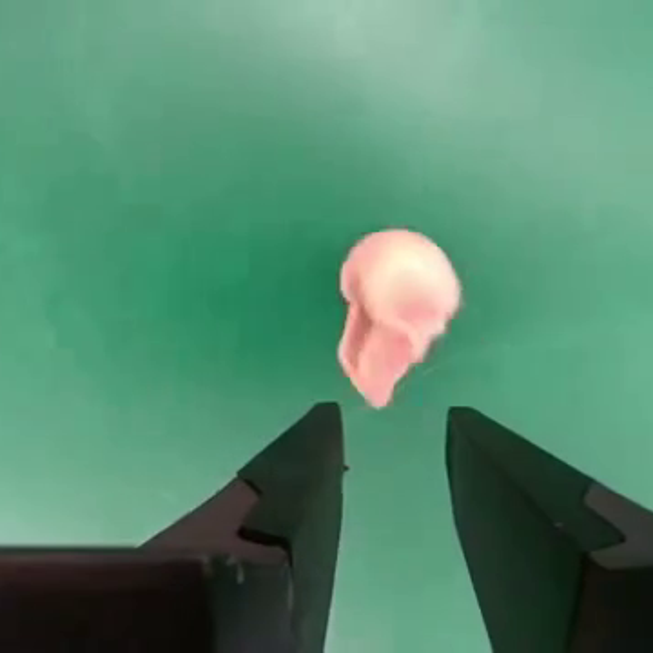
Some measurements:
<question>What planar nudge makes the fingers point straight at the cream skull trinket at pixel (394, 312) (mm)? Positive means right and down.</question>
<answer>+0, -17</answer>
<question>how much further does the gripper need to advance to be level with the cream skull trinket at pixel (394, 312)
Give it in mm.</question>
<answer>17</answer>
